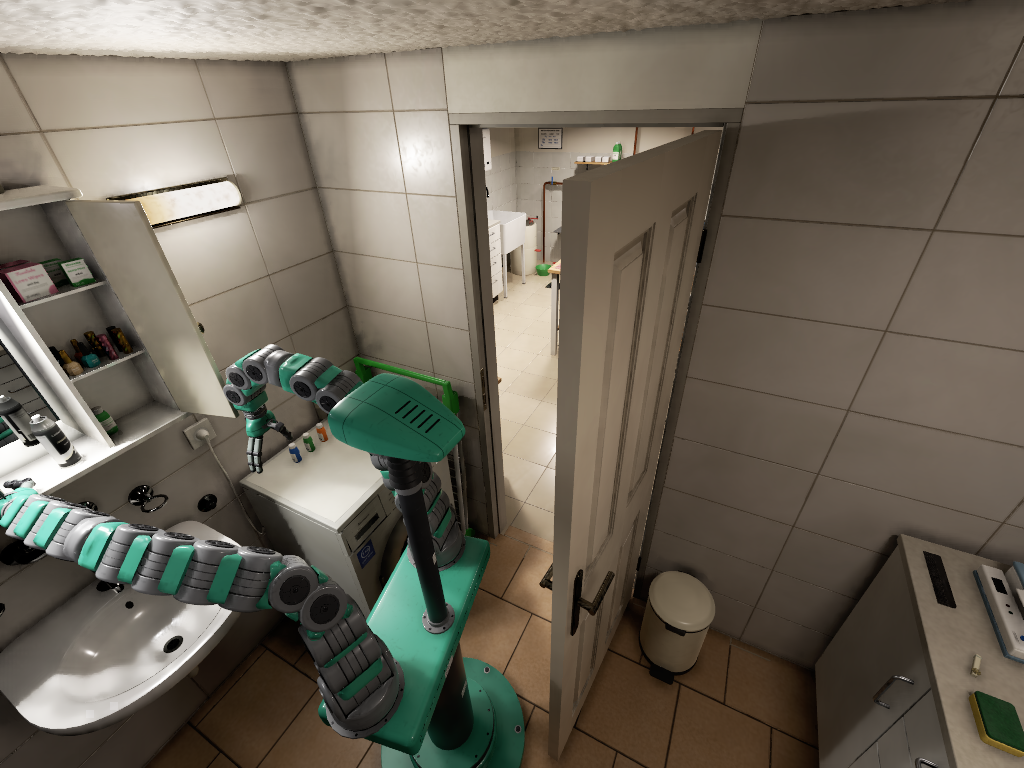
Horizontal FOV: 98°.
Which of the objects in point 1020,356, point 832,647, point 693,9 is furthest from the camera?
point 832,647

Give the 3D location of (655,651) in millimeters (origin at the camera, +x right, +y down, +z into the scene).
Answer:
(593, 1106, 1846)

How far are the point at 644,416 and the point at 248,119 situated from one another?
1.594m

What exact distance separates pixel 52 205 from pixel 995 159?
2080 millimetres

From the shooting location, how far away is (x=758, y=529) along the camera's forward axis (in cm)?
162.8

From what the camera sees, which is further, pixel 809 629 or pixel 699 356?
pixel 809 629

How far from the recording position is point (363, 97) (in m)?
1.478

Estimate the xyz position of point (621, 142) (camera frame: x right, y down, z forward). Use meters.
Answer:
(1.278, -2.819, 5.213)

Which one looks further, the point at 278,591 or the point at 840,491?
the point at 840,491

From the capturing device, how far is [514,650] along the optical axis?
1980 millimetres

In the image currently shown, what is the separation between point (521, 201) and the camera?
6.139 metres

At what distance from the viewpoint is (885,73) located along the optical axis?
913 millimetres

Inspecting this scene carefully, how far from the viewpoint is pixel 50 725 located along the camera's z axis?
3.480 feet

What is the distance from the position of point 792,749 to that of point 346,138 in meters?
2.759

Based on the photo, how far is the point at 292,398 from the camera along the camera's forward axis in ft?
6.203

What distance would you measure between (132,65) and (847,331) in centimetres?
202.6

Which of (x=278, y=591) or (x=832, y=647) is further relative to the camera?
(x=832, y=647)

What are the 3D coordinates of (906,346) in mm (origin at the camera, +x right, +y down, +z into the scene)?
(1002, -95, 1135)

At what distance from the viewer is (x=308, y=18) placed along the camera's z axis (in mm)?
723

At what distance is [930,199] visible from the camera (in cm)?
97.7

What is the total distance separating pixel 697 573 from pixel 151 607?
197.3cm

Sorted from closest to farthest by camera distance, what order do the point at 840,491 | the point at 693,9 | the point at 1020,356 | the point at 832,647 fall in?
1. the point at 693,9
2. the point at 1020,356
3. the point at 840,491
4. the point at 832,647

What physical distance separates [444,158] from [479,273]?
0.400 meters
